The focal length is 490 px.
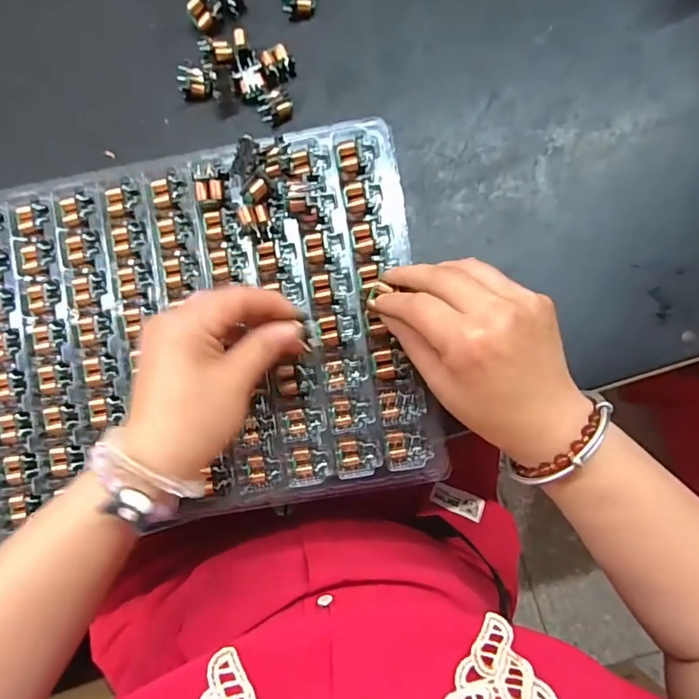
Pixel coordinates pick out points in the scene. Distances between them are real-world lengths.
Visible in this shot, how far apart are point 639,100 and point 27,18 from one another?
453mm

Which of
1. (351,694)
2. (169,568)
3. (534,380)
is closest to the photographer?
(351,694)

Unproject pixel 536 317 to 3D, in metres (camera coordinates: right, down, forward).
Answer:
(0.092, -0.014, 0.257)

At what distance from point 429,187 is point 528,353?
16.7cm

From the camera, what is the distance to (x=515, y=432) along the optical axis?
0.267 meters

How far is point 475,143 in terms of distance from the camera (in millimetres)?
376

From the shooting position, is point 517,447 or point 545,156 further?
point 545,156

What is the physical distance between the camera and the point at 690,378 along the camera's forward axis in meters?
0.893

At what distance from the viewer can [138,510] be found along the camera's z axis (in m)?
0.208

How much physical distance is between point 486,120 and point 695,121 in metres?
0.140

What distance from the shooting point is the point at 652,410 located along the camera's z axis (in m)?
0.956

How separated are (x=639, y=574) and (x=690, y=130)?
0.300 meters

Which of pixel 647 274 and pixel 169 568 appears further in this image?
pixel 169 568

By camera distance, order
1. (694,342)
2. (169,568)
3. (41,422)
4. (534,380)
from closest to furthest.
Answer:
(534,380)
(41,422)
(694,342)
(169,568)

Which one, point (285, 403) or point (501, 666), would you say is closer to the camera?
point (501, 666)

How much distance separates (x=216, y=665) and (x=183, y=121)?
359 millimetres

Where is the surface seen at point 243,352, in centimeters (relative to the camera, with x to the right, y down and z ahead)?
(-5.6, 0.3, 25.5)

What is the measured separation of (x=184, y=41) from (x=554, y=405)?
365mm

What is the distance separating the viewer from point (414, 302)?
273 mm

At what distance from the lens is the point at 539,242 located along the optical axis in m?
0.364

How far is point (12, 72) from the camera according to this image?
384 millimetres

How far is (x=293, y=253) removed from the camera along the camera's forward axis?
1.090 ft

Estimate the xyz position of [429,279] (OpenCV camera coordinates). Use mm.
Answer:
(43, -37, 282)
